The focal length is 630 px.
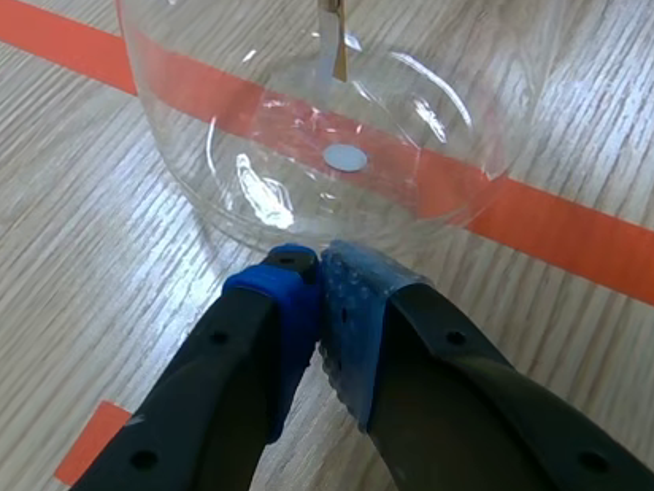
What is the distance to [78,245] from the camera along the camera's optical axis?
166 millimetres

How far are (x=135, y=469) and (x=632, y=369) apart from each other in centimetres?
11.5

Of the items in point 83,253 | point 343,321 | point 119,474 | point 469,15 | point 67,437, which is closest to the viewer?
point 119,474

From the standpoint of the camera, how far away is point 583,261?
0.156 m

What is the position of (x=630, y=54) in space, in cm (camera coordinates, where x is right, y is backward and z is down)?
(8.9, -19.0, -5.6)

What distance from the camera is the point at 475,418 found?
0.264ft

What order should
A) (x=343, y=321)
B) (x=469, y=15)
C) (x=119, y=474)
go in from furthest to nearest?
(x=469, y=15) → (x=343, y=321) → (x=119, y=474)

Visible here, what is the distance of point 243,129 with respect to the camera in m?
0.183

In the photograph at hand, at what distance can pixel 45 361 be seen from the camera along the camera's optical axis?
0.149 m

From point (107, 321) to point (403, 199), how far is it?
0.272 feet

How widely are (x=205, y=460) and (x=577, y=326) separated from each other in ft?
0.347

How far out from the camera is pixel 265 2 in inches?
8.31

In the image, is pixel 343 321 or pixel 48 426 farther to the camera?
pixel 48 426

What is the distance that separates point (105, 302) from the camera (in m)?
0.157

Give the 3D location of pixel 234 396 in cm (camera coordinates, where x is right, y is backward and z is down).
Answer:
(-1.2, -8.1, 2.0)

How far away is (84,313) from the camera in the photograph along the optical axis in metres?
0.155

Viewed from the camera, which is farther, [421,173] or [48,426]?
[421,173]

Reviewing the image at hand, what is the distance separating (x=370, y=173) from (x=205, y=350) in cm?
9.4

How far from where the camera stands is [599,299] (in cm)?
15.0

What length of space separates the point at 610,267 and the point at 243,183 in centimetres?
9.5

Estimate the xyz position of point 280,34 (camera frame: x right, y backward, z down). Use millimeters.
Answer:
(-16, -202, -69)

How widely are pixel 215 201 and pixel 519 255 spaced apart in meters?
0.080

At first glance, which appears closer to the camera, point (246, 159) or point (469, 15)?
point (246, 159)
